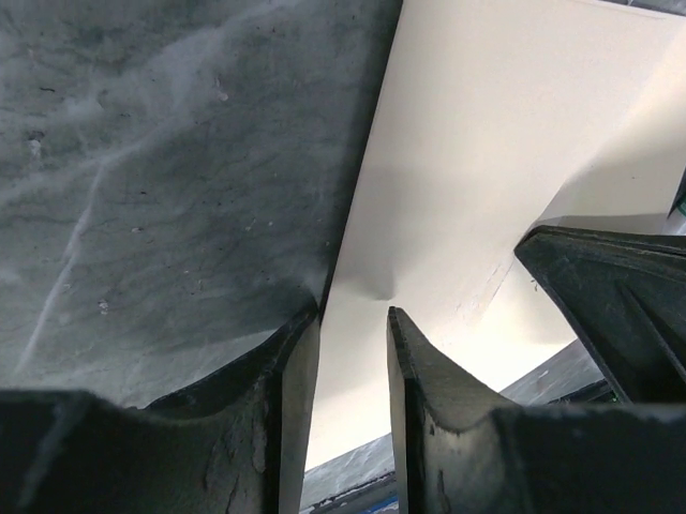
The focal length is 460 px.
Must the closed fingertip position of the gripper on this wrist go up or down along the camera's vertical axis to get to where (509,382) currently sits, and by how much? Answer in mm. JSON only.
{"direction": "down", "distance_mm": 57}

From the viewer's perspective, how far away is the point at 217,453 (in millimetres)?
53

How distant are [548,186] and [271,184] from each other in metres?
0.102

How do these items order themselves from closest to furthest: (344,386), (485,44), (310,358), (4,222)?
1. (4,222)
2. (485,44)
3. (310,358)
4. (344,386)

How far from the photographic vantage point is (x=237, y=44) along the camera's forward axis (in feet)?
0.278

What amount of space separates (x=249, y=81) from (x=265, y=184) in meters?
0.025

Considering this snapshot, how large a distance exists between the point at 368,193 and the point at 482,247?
0.204 ft

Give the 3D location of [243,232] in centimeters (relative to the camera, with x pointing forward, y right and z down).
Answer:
(11.5, -2.4, -0.6)

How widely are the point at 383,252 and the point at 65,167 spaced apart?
0.086 meters

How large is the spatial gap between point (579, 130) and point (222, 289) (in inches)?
4.80

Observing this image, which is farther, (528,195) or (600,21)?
(528,195)

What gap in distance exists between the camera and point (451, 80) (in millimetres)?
111

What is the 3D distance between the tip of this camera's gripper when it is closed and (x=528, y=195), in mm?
74

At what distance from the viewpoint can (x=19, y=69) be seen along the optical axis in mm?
73

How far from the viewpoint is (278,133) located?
0.101 meters

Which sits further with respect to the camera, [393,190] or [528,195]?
[528,195]

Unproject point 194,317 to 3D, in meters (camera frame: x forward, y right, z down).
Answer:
(0.128, -0.040, 0.016)

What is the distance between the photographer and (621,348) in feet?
0.545

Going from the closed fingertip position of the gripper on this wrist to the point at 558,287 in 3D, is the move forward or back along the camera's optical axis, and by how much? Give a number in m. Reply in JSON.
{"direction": "forward", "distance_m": 0.022}

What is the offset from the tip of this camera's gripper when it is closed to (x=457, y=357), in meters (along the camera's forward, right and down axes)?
(0.071, 0.052, 0.030)

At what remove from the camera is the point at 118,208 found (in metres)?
0.096

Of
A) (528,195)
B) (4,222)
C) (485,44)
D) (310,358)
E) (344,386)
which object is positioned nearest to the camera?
(4,222)

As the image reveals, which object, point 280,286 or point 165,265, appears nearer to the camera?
point 165,265

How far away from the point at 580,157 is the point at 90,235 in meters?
0.150

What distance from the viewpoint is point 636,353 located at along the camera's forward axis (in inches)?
6.44

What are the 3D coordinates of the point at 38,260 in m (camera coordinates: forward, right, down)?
(0.096, -0.061, 0.001)

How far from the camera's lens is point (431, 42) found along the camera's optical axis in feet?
0.333
